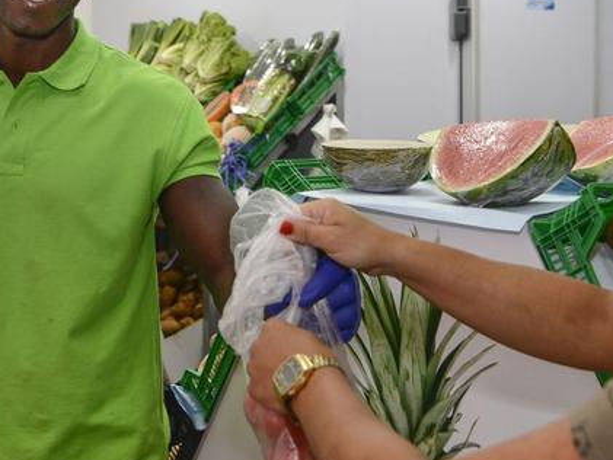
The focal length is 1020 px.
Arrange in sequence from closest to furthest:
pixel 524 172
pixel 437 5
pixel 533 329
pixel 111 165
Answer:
pixel 533 329 → pixel 111 165 → pixel 524 172 → pixel 437 5

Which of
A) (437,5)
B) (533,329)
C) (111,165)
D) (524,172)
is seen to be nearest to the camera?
(533,329)

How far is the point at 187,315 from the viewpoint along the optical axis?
4.85 metres

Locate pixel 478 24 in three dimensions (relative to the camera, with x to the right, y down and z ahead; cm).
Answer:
(91, -109, 537)

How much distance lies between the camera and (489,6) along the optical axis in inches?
214

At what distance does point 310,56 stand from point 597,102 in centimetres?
240

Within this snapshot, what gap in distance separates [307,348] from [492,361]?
108 centimetres

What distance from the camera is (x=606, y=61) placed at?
6.41 meters

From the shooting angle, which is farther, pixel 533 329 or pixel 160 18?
pixel 160 18

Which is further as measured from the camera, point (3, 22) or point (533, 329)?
point (3, 22)

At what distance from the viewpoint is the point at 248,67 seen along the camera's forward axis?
528 centimetres

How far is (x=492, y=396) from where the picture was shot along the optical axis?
7.35ft

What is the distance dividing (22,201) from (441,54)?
12.9 feet

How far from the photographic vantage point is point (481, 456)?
0.96 meters

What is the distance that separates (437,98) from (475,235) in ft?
10.6

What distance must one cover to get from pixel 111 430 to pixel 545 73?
4570 millimetres

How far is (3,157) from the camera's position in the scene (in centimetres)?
174

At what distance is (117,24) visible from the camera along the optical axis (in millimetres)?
6639

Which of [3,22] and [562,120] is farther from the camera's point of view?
[562,120]

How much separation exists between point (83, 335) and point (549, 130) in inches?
45.7

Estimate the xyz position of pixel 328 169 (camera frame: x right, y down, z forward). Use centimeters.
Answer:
(6, -17, 290)

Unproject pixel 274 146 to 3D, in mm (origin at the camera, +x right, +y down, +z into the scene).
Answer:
(-146, -382, 4635)

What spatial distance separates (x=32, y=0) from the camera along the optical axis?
5.92 feet
